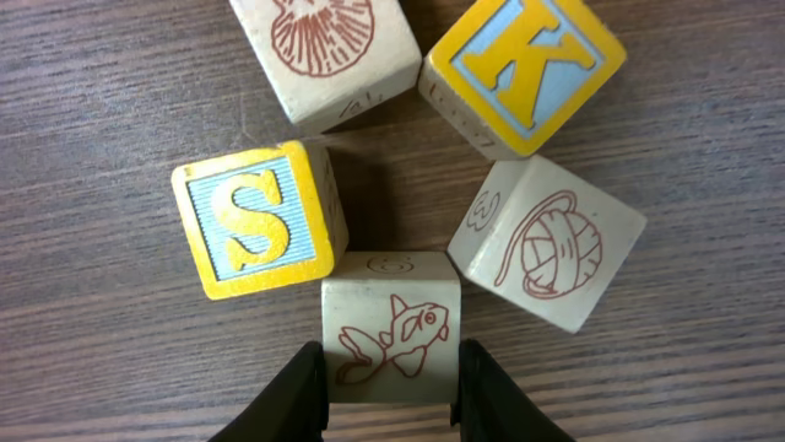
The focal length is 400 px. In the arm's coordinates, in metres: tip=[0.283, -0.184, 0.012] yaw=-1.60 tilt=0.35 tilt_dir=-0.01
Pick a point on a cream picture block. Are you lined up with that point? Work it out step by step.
Cream picture block: pixel (543, 240)
Spot straight below the gripper: (389, 363)
Error right in the picture ≈ 0.033 m
Error up in the picture ≈ 0.031 m
Picture right, in the arm's axes = (cos(yaw), sin(yaw)) = (cos(-1.60), sin(-1.60)) = (-0.029, -1.000)
Picture up, in the arm's axes = (-sin(yaw), cos(yaw)) = (1.000, -0.029)
Move = error right * picture right + error up * picture up = 0.033 * (-0.029, -1.000) + 0.031 * (1.000, -0.029) = (0.030, -0.034) m
Target = tip + move = (0.283, -0.184) + (0.030, -0.034) = (0.313, -0.218) m
Distance to move = sqrt(0.030^2 + (-0.034)^2) = 0.045 m
Lined up (within 0.02 m)? 0.045 >= 0.02, so no
